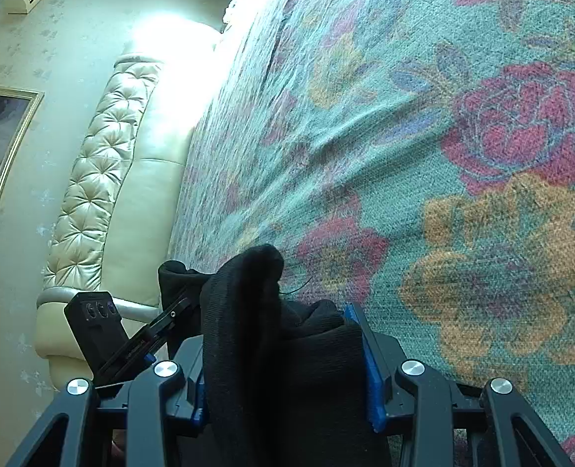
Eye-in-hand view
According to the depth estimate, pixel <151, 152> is 1.3 meters from the camera.
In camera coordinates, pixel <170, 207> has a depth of 1.2 meters.
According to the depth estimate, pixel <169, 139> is 1.3 meters from the camera.
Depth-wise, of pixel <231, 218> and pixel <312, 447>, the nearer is pixel <312, 447>.
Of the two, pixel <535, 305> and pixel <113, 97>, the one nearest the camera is pixel <535, 305>.
